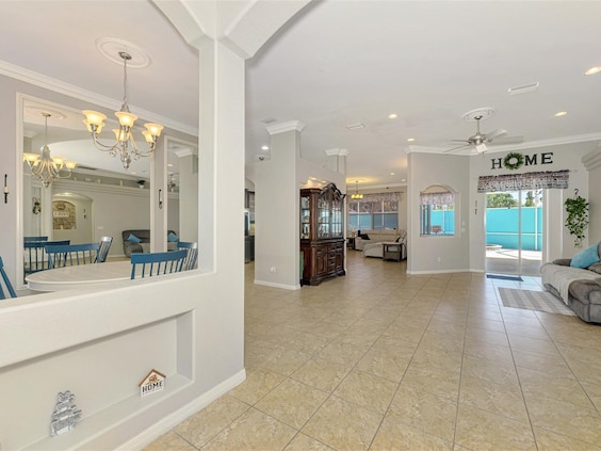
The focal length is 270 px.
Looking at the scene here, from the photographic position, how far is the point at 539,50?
261cm

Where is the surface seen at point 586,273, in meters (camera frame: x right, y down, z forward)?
(4.18, 0.70, 3.66)

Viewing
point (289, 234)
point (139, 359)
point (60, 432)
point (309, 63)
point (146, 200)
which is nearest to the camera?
point (60, 432)

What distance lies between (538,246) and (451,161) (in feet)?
9.44

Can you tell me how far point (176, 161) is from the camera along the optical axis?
301 inches

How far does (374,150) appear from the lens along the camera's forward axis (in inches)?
258

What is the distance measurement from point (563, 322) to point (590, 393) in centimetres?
174

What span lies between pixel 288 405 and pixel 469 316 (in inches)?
111

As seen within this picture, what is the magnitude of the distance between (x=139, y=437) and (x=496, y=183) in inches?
293

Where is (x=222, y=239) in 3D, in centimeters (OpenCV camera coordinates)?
(-55, 10, 198)

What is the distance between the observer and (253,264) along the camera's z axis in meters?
7.86

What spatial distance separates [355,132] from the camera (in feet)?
17.2

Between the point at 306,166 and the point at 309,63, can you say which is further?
the point at 306,166

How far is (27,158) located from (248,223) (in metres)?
5.35

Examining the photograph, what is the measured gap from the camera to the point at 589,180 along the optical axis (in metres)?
5.19

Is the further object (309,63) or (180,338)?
(309,63)

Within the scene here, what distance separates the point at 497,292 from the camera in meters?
4.54

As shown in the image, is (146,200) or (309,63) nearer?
(309,63)

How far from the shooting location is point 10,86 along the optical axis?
3.18 m

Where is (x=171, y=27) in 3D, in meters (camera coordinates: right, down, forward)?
(-1.16, -1.80, 2.52)

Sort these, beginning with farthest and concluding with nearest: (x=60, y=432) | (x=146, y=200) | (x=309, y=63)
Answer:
(x=146, y=200), (x=309, y=63), (x=60, y=432)

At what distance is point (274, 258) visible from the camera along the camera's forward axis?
5166 mm

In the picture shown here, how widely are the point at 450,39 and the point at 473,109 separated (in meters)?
1.93
